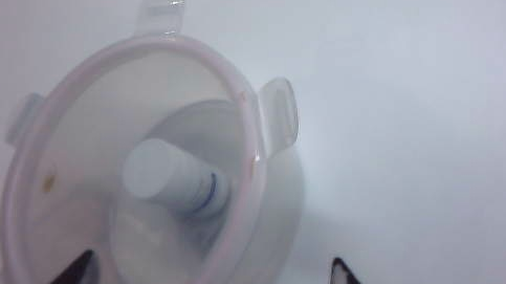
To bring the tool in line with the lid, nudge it left.
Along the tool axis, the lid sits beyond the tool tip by 5.3 in.
